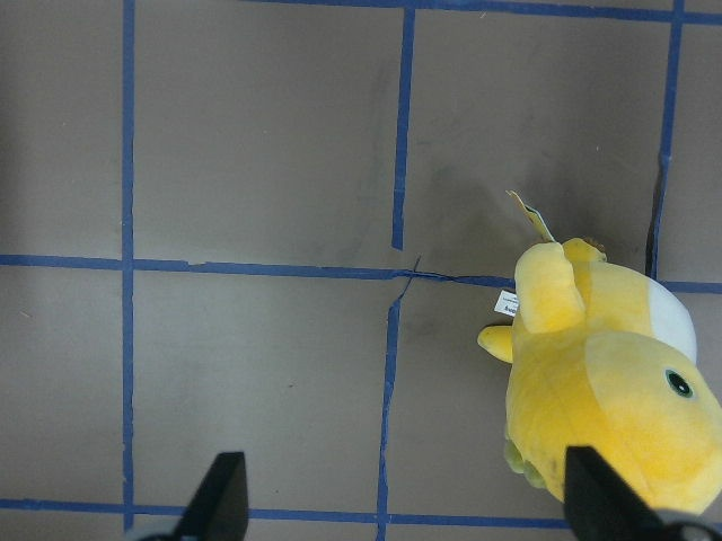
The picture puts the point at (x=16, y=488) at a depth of 19.3in.
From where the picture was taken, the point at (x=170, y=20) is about 17.7in away.
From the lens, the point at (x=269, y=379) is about 18.9in away.
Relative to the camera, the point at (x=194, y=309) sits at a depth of 18.7in.
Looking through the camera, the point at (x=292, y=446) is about 19.2in away.
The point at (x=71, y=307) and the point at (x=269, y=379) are 7.5in apart.
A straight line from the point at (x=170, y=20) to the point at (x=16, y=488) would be 17.8in long.
